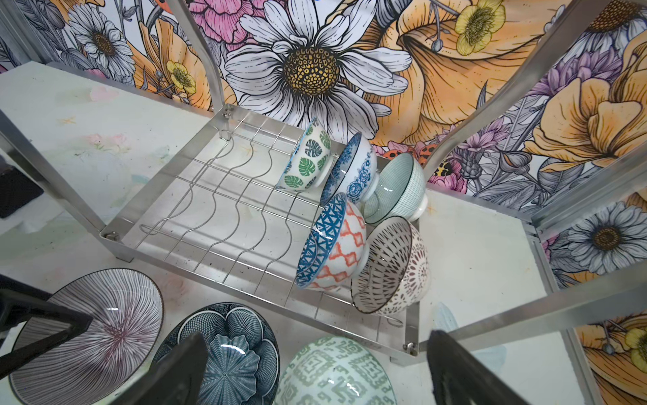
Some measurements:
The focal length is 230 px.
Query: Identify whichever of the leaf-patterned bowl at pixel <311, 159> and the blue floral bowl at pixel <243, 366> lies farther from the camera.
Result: The leaf-patterned bowl, by depth.
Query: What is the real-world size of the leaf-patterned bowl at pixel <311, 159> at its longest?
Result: Maybe 90 mm.
